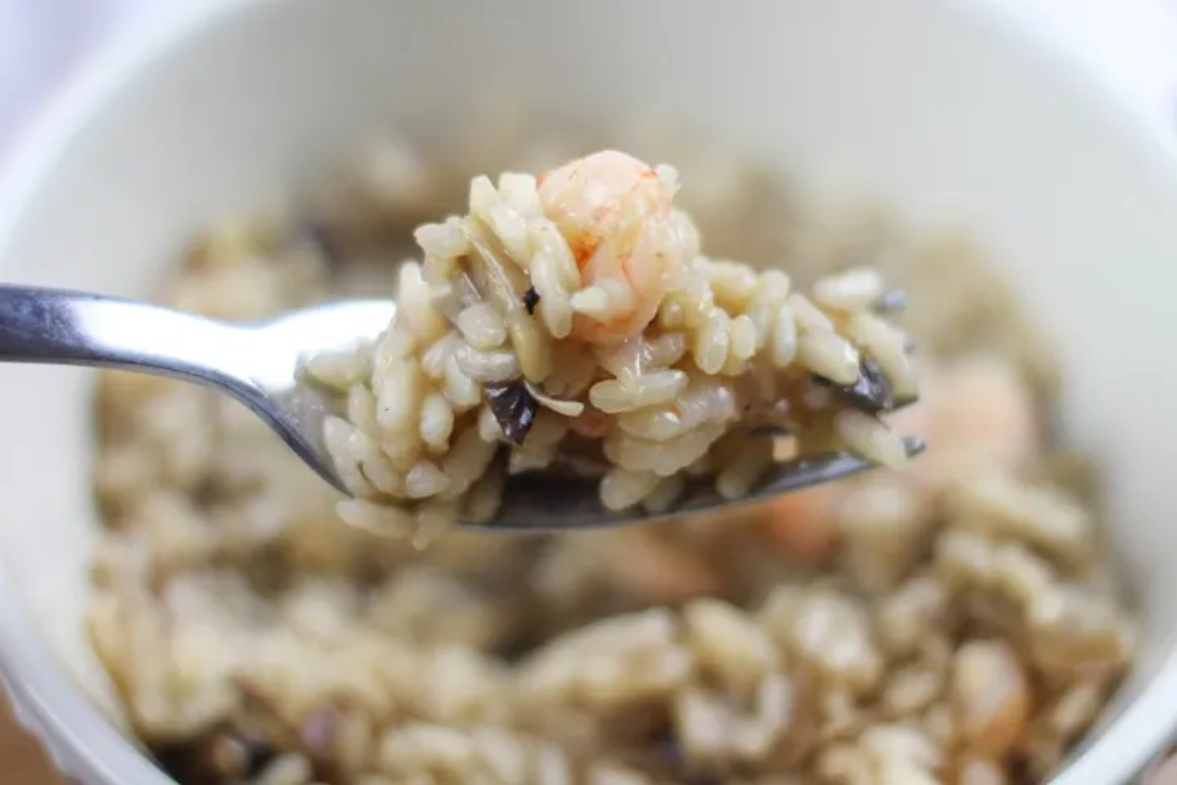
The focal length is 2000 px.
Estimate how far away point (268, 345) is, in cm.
19.8
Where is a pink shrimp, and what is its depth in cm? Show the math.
Pixel: (615, 241)
Endpoints: (602, 151), (628, 337)
Size in the image = √((628 − 602)² + (337 − 151)²) = 188 px
Real size ≈ 1.7 cm
Distance from the camera = focal length × real size ÷ size in the image = 2000 × 1.7 ÷ 188 = 18.1 cm
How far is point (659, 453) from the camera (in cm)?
18.8
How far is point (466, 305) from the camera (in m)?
0.187
